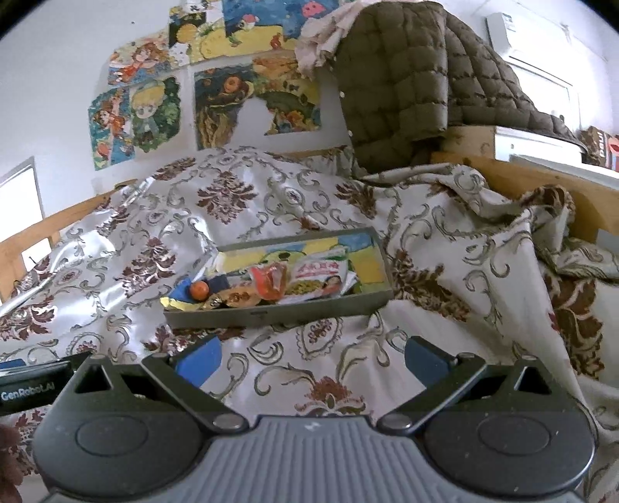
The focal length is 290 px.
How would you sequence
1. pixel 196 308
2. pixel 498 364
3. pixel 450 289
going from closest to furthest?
1. pixel 498 364
2. pixel 450 289
3. pixel 196 308

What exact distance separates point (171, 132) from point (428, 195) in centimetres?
104.2

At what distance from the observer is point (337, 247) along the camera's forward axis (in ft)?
1.854

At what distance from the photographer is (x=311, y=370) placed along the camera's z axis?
0.292 m

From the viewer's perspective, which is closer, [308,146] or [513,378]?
[513,378]

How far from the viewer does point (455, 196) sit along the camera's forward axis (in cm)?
47.9

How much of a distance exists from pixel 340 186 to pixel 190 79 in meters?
0.831

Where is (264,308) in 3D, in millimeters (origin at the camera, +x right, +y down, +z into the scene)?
(-65, 52, 373)

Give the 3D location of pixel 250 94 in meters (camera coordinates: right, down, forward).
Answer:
(-0.256, -0.707, 0.990)

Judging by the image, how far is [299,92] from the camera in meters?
1.010

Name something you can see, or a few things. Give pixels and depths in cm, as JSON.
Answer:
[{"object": "orange ball", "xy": [199, 289], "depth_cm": 46.3}, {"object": "orange snack packet", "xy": [271, 281], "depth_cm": 42.3}]

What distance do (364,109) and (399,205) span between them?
361 mm

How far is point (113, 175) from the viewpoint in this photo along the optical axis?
40.35 inches

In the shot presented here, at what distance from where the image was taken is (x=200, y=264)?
1.803ft

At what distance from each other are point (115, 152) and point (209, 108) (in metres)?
0.487

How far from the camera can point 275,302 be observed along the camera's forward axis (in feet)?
1.281

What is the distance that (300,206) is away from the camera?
661 millimetres

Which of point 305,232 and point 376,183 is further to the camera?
point 376,183
